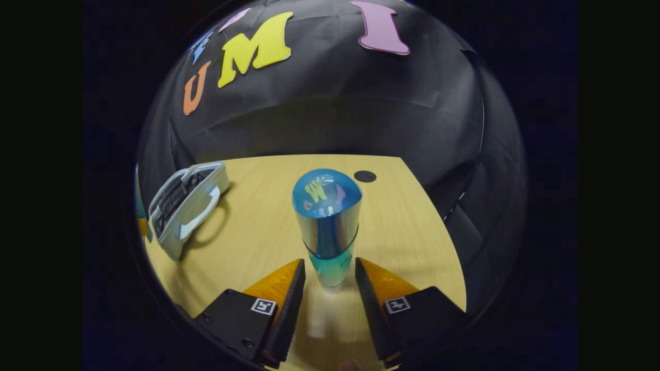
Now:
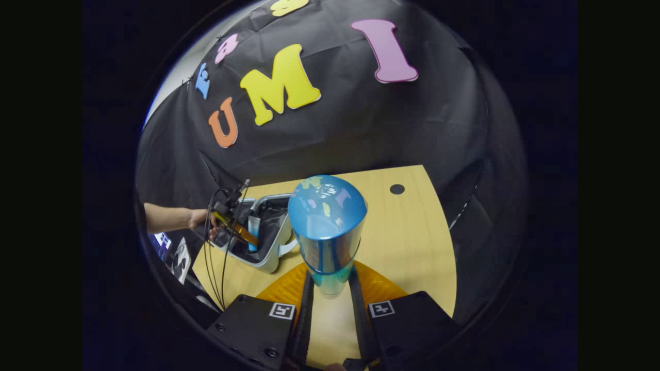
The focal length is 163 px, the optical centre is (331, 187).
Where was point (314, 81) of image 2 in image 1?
[290, 41]
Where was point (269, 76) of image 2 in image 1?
[249, 38]
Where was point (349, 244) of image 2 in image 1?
on the gripper
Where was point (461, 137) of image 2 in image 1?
[453, 126]
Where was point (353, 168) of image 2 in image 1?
[309, 147]
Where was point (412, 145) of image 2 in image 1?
[391, 124]
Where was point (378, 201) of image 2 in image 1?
hidden
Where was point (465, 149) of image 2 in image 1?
[455, 142]
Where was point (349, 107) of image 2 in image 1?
[320, 69]
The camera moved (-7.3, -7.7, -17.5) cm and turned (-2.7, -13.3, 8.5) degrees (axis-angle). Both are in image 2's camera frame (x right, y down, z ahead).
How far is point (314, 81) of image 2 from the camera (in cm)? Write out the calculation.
In image 1: (290, 41)
Lens distortion: too large to triangulate
Depth ≈ 46.5 cm
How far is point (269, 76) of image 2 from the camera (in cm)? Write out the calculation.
In image 1: (249, 38)
Lens distortion: too large to triangulate
Depth ≈ 49.1 cm
